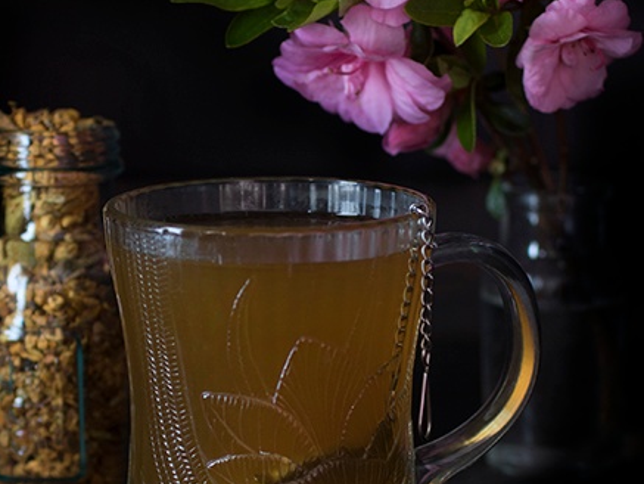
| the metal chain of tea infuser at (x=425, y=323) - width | 0.3cm |
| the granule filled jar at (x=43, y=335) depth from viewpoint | 60.7cm |
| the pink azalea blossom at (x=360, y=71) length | 4.7cm |
